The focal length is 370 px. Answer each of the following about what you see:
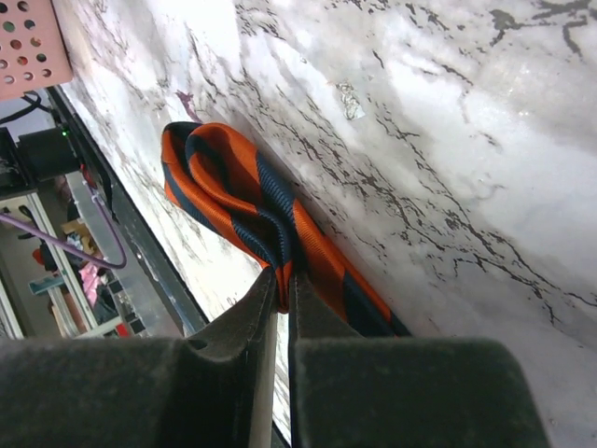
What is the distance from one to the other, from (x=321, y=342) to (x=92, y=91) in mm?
383

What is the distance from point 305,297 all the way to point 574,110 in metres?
0.075

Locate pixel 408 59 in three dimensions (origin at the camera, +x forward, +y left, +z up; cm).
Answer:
(8.3, -2.4, 3.8)

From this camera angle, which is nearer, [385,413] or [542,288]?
[385,413]

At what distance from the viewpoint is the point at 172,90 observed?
19.3 cm

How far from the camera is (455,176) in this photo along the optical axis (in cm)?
8.6

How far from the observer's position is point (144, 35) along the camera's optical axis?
0.634ft

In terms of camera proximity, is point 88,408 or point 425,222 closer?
point 88,408

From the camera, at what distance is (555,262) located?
76 mm

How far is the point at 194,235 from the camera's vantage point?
266 mm

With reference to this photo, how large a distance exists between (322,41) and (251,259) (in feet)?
0.409

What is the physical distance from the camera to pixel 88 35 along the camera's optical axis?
0.907 ft

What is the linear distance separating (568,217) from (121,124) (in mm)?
318

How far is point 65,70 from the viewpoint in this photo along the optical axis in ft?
1.174

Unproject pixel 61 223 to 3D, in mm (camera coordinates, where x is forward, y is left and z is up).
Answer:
(2362, 1563, 15)

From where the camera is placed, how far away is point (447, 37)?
0.245 feet

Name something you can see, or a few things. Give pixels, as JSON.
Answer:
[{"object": "striped tie", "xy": [225, 191]}]

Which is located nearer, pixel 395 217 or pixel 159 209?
pixel 395 217
